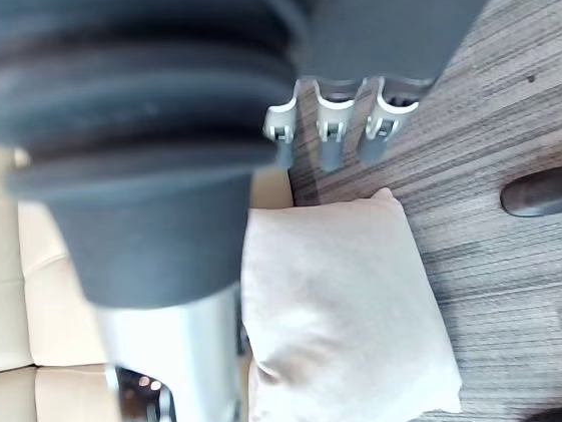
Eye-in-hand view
What distance separates the point at (x=425, y=327) from the point at (x=514, y=208)?
(1) 762 mm
(2) 412 mm
(3) 223 mm
(4) 120 mm

3

Kindly provide the distance between the point at (x=48, y=129) and the white cushion seen at (x=342, y=323).
(1) 103 mm
(2) 187 mm
(3) 339 mm
(4) 616 mm

3

Quick one: the point at (x=20, y=275) or the white cushion seen at (x=342, y=323), which is farther out from the camera?
(1) the white cushion seen at (x=342, y=323)
(2) the point at (x=20, y=275)

2

Camera-wise, the point at (x=48, y=129) or the point at (x=425, y=327), which is closer?
(1) the point at (x=48, y=129)
(2) the point at (x=425, y=327)

1

